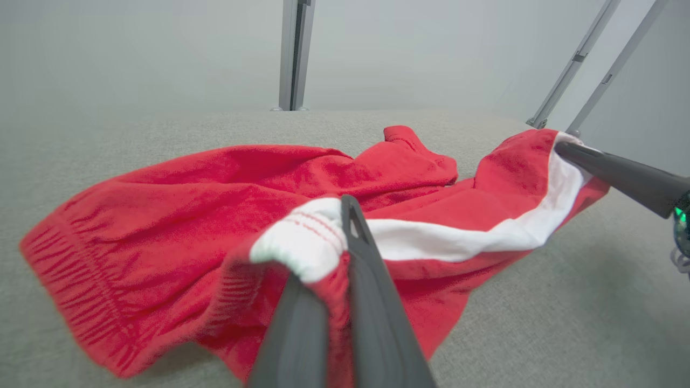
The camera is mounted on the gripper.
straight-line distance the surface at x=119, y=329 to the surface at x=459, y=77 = 931 millimetres
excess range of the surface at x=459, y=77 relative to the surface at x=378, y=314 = 758 millimetres
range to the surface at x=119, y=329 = 114 millimetres
